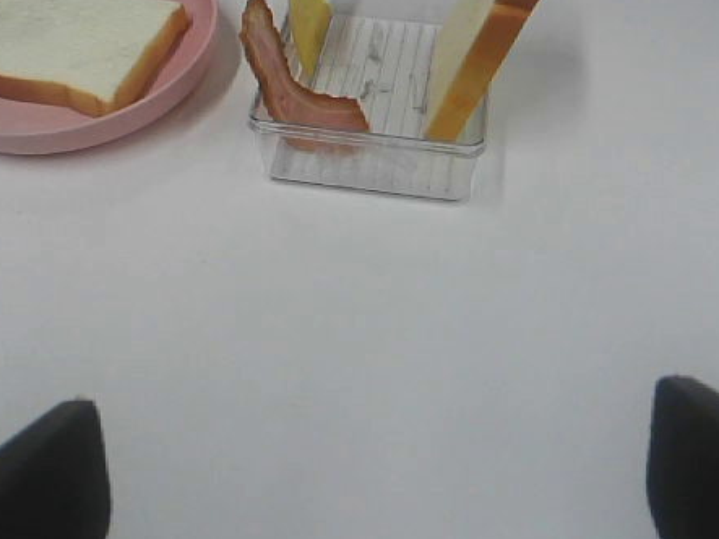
Give the pixel coordinates of the reddish meat strip. column 286, row 78
Is pixel column 364, row 99 at a shallower depth than pixel column 508, row 367? Answer yes or no. no
